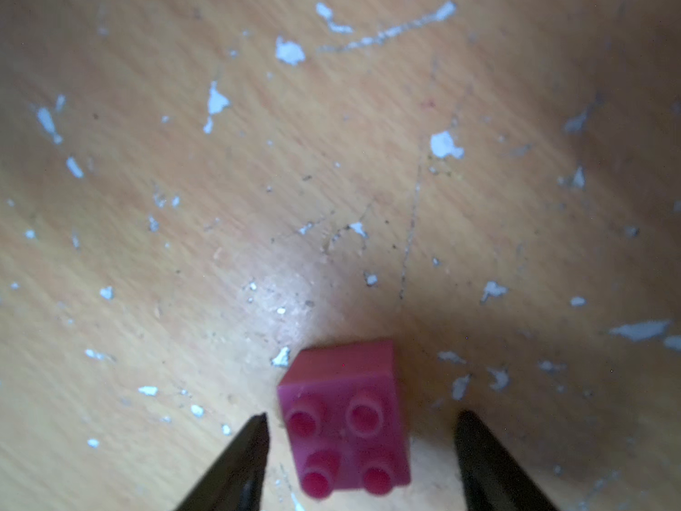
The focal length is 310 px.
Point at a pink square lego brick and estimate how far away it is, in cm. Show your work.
Pixel: (338, 386)
Endpoints: (287, 430), (400, 414)
Apparent size = √((400 − 287)² + (430 − 414)²) = 114 px
Actual size ≈ 2.9 cm
Depth = focal length × actual size / apparent size = 310 × 2.9 / 114 = 7.9 cm
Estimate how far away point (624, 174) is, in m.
0.08
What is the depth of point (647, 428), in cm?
9.0
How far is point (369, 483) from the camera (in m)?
0.08
